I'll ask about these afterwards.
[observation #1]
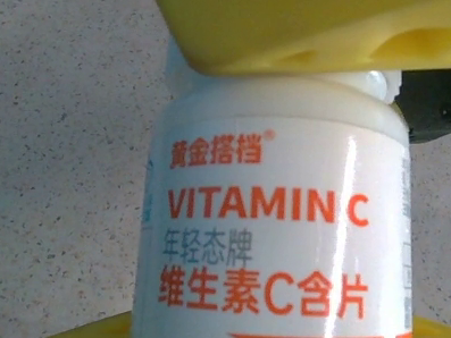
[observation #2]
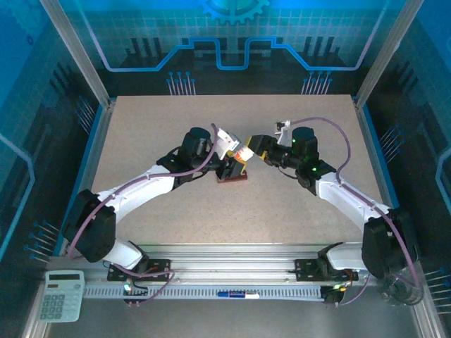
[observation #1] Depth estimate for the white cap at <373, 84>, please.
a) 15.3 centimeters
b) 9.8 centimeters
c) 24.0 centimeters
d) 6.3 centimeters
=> d
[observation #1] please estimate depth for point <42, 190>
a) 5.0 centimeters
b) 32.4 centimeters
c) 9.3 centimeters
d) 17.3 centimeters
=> b
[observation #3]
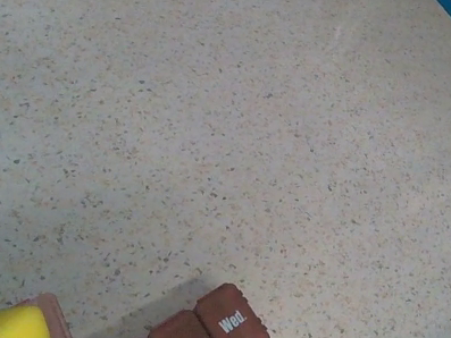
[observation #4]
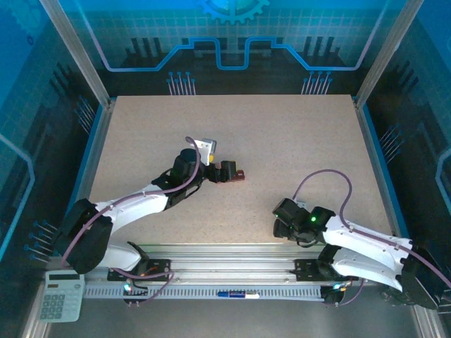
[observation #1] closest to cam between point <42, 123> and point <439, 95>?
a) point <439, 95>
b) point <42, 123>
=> a
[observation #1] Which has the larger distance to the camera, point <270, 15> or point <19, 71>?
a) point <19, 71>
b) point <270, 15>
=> a
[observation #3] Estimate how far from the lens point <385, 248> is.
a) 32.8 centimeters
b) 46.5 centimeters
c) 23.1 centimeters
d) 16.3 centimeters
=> a
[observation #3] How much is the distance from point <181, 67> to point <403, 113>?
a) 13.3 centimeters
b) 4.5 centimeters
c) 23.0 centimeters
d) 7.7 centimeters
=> c
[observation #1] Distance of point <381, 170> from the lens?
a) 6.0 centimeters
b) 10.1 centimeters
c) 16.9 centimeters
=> a
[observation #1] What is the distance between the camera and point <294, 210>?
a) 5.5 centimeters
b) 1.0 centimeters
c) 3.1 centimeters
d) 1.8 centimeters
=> a
